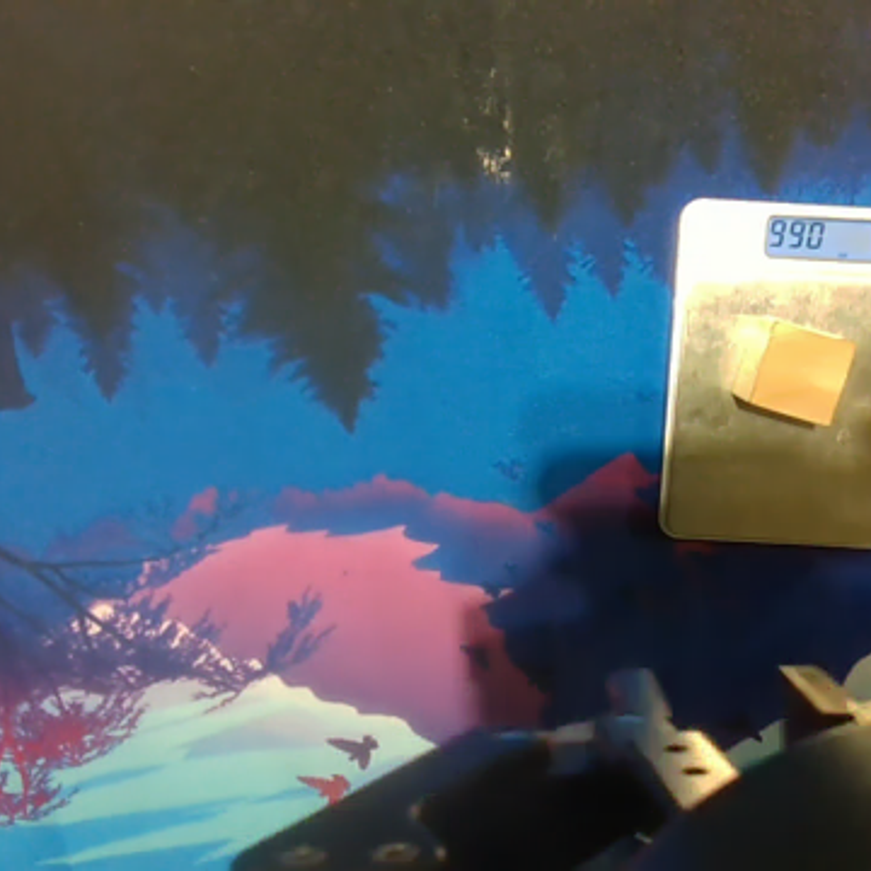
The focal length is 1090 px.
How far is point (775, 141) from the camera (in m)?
0.41
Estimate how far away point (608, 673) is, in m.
0.43
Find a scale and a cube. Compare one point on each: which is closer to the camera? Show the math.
Scale: pixel (809, 497), depth ≈ 41.5 cm
Cube: pixel (792, 373), depth ≈ 37.1 cm
Depths: 37.1 < 41.5
Answer: cube
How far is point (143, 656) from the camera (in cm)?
43.1
